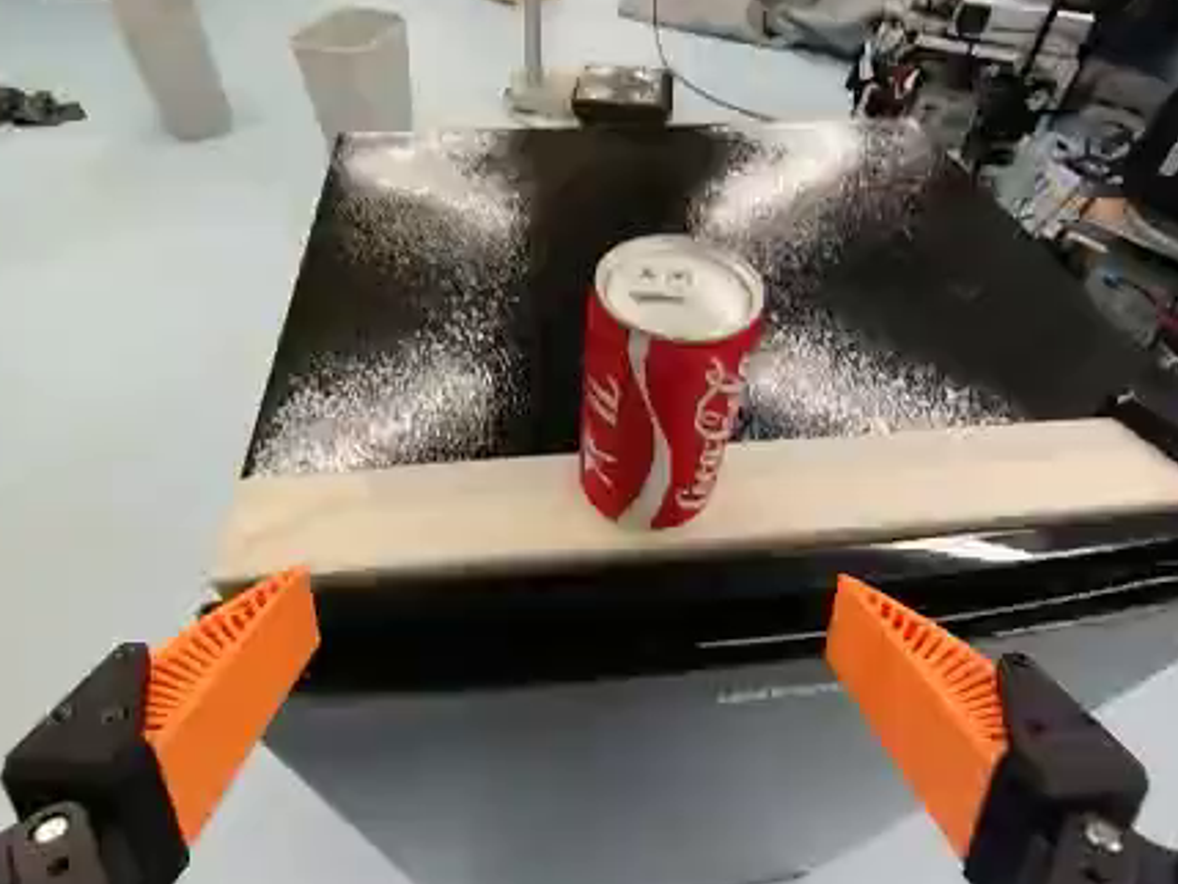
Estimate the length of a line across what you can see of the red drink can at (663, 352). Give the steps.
Physical span ≈ 11.2 cm
Opposite edges: (619, 520), (694, 238)
Span in the image = √((694 - 619)² + (520 - 238)²) = 292 px
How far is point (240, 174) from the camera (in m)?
2.075
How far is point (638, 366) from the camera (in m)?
0.212
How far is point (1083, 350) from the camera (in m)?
0.353
